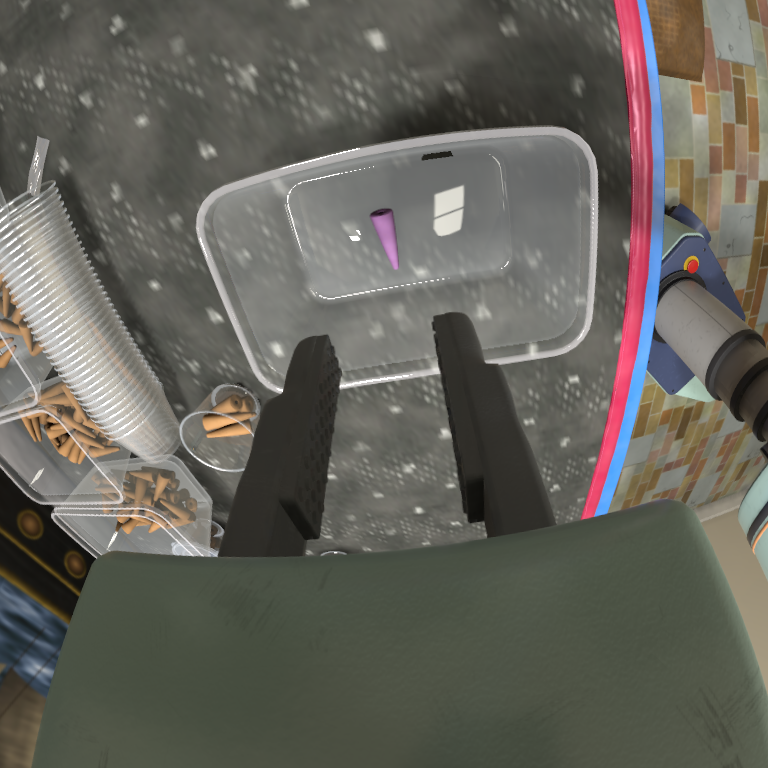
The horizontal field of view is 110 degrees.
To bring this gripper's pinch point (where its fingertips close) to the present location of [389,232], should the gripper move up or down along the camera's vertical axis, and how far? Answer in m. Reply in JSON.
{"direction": "up", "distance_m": 0.068}

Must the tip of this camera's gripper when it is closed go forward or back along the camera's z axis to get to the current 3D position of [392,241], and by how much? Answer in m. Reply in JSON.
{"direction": "forward", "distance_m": 0.094}

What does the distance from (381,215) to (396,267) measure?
3.8cm

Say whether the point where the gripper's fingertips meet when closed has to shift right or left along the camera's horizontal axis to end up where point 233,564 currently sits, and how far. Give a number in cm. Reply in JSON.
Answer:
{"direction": "left", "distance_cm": 1.9}

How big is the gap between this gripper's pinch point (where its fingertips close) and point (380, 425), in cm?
20.9

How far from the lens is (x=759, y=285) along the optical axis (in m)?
0.930

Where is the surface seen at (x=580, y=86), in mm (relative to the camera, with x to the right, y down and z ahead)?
(117, -177, 170)

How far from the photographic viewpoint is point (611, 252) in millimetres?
237

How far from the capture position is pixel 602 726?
0.071ft

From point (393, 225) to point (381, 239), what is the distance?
0.011m

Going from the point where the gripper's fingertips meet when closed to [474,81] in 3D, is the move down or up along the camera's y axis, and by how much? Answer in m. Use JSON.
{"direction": "up", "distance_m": 0.149}

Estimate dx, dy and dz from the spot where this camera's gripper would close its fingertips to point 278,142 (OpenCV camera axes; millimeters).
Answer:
(-62, -120, 65)

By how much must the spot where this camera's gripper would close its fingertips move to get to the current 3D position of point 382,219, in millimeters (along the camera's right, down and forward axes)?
(-1, -73, 82)

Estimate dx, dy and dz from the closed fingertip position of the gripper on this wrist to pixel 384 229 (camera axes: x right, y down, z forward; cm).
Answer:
(0.0, -6.9, 8.7)

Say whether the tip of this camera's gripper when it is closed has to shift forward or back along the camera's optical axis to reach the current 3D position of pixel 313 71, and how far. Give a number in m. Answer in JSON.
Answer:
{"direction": "forward", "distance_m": 0.039}

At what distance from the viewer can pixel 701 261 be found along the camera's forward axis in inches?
26.76

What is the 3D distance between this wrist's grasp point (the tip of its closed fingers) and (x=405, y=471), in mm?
262

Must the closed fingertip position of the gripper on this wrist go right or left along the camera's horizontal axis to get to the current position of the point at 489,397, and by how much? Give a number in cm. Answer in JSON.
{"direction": "right", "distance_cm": 2.1}

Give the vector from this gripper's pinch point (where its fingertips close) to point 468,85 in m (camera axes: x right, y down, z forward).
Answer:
(0.047, -0.147, 0.044)
